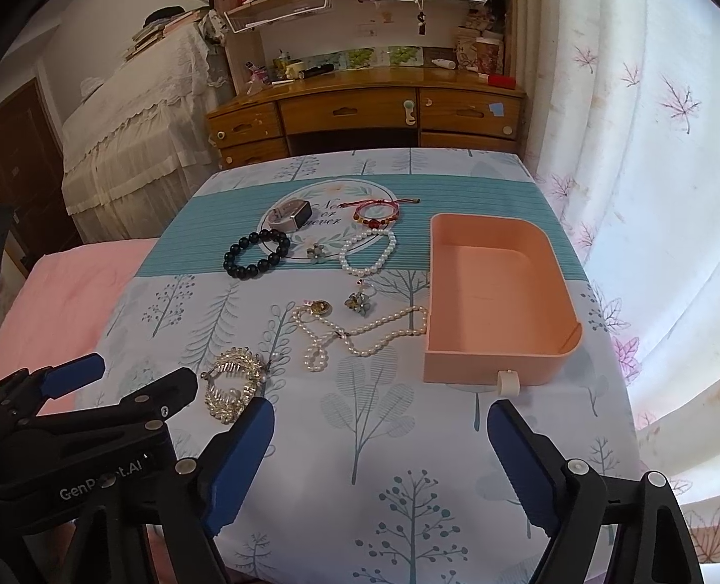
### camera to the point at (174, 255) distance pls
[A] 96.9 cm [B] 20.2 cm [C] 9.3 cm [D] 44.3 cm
[D] 44.3 cm

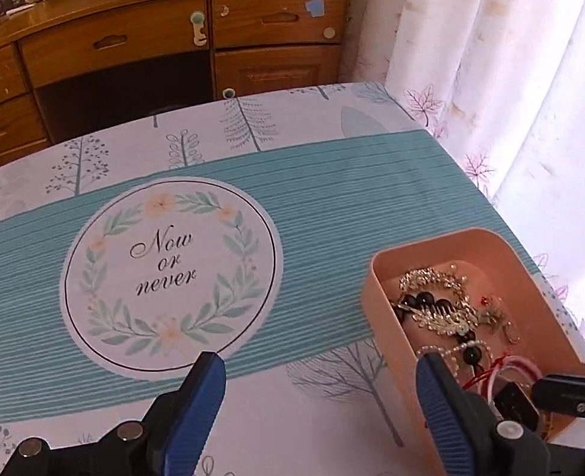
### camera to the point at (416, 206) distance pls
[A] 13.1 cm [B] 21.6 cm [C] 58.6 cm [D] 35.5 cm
[D] 35.5 cm

